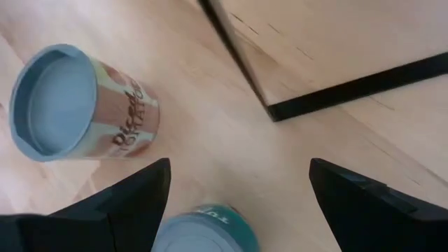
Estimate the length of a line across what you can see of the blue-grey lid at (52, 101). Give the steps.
Actual size ≈ 6.4 cm
Opposite edges: (31, 158), (74, 47)
Size in the image = √((74 - 31)² + (158 - 47)²) = 119 px
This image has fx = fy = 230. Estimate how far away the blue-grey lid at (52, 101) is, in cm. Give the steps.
Distance = focal length × actual size / size in the image = 230 × 6.4 / 119 = 12.4 cm
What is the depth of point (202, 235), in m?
0.12
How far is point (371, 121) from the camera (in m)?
0.13
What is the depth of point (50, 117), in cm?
12.8
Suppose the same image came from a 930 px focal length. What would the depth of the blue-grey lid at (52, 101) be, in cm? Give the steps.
Distance = focal length × actual size / size in the image = 930 × 6.4 / 119 = 50.0 cm
